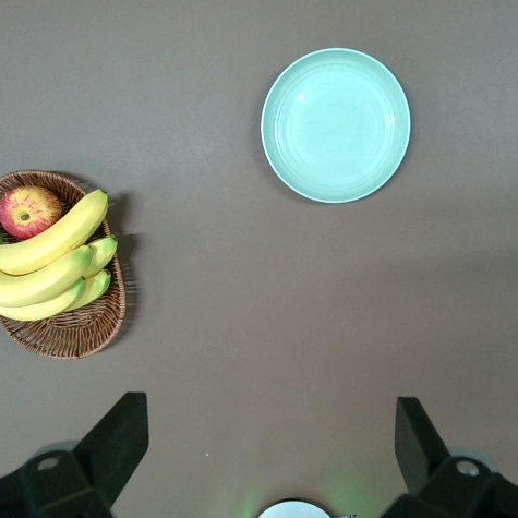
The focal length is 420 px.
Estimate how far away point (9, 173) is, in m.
0.570
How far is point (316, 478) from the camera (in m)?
0.700
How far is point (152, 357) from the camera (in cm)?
66.1
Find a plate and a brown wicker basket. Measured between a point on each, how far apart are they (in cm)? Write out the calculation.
Plate: at (335, 113), depth ≈ 57.5 cm
Brown wicker basket: at (79, 333), depth ≈ 64.1 cm
Offset across the image ≈ 49.5 cm
Depth offset = 64.1 - 57.5 = 6.6 cm
Distance = √(offset across the image² + depth offset²) = √(49.5² + 6.6²) = 49.9 cm
